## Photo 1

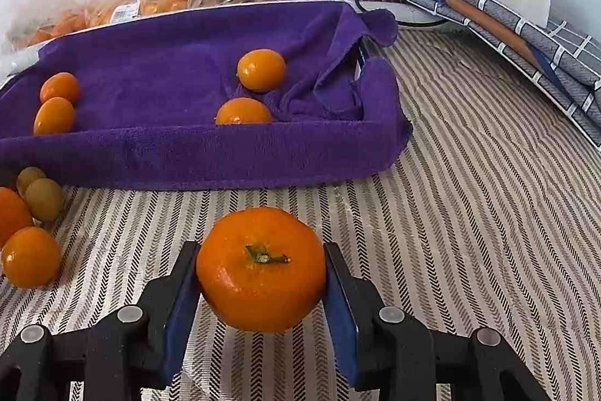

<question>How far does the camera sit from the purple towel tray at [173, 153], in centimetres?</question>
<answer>Approximately 17.4 centimeters</answer>
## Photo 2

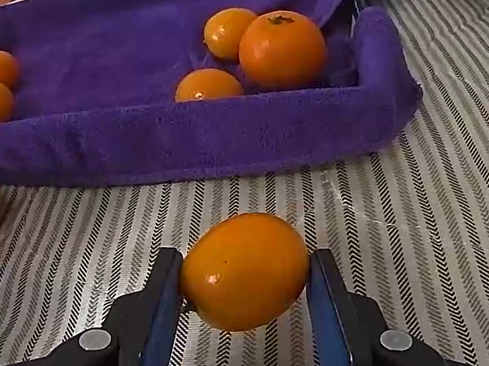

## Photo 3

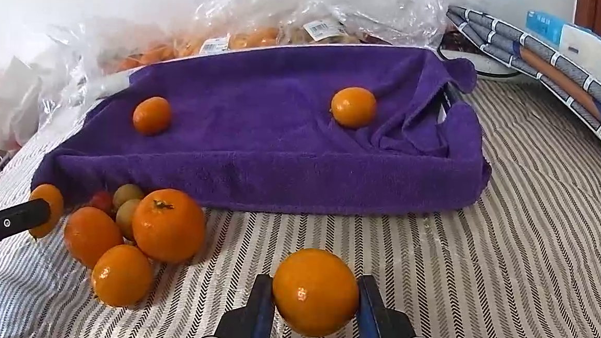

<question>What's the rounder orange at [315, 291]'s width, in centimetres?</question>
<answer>Approximately 2.9 centimeters</answer>
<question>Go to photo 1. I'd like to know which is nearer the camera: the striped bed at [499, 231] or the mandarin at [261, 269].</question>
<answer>The mandarin</answer>
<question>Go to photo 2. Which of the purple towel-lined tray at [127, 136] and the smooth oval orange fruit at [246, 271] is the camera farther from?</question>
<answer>The purple towel-lined tray</answer>
